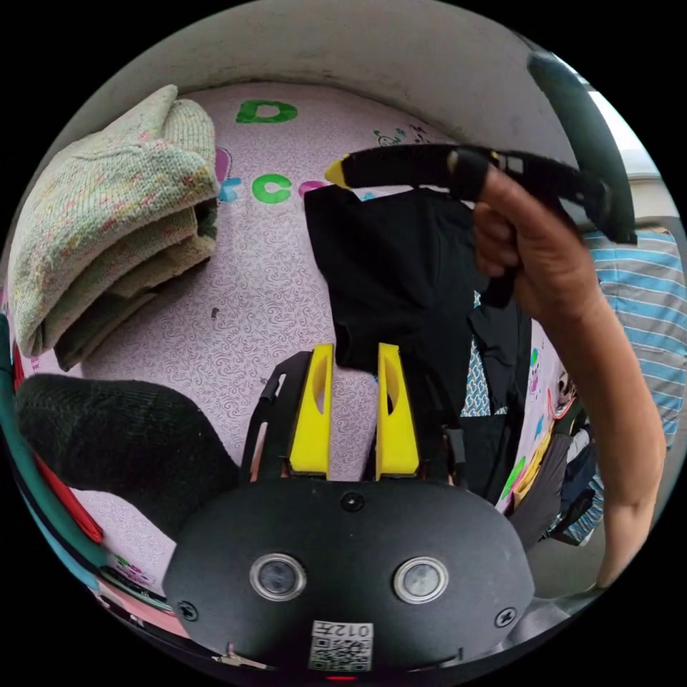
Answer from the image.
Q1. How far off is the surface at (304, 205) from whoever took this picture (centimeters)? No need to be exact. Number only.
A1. 19

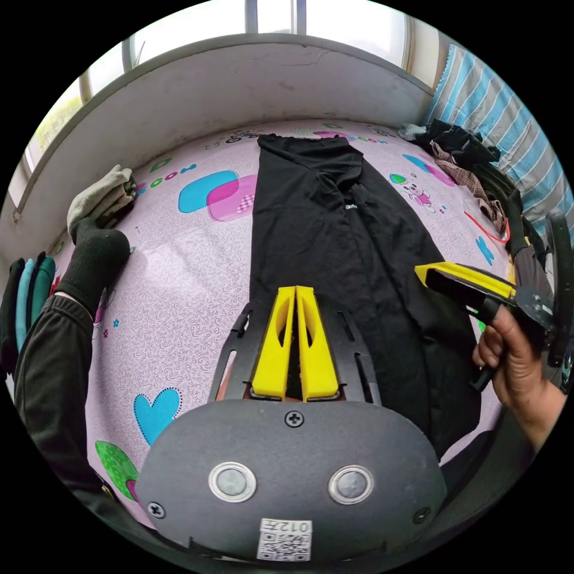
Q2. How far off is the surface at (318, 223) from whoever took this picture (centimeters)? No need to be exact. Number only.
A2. 24

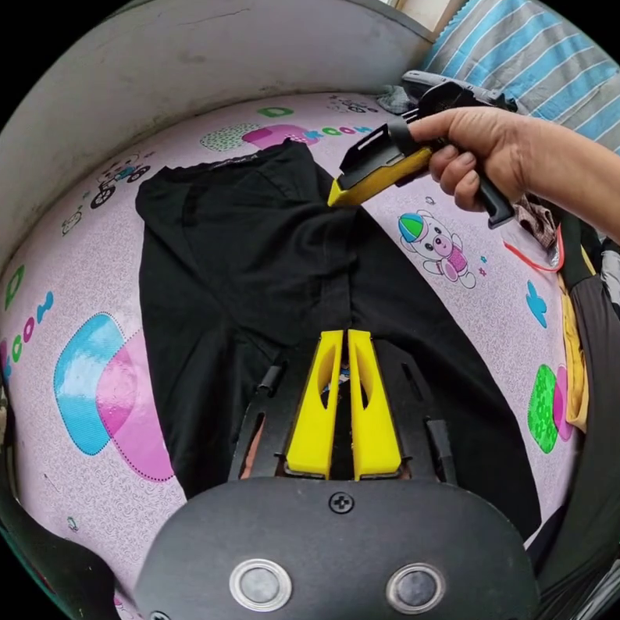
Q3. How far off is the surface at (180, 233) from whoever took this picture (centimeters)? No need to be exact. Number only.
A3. 23

